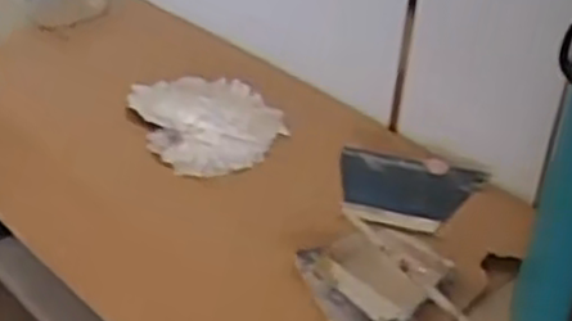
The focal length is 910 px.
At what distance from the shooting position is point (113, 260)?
0.802 metres

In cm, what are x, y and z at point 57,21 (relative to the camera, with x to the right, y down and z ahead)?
(-29.1, -17.7, 113.8)

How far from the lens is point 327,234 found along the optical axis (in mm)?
800

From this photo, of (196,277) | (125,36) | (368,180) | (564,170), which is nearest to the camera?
(564,170)

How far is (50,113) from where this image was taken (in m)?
0.932

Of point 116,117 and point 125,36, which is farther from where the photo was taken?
point 125,36

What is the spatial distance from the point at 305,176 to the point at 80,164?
0.723 ft

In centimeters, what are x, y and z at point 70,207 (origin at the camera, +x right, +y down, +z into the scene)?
(-20.2, 4.4, 84.4)

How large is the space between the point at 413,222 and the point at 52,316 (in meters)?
0.468

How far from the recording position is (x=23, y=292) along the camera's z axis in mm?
1105

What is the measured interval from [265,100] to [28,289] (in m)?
0.387

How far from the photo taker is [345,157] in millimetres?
881

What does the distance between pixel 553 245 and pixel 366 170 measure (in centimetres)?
21.6

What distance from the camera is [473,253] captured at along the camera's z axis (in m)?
0.787

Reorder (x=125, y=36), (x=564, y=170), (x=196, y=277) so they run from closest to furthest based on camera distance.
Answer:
(x=564, y=170)
(x=196, y=277)
(x=125, y=36)

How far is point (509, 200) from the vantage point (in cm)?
85.5

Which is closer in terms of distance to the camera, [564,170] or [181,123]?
[564,170]

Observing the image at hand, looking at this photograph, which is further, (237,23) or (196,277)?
(237,23)

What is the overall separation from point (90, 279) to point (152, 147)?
0.164 metres

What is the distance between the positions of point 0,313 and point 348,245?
0.785m

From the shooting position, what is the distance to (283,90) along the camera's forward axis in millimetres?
981

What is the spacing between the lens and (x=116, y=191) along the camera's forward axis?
0.856m

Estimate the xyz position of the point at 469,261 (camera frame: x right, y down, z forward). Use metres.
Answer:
(0.154, 0.084, 0.779)
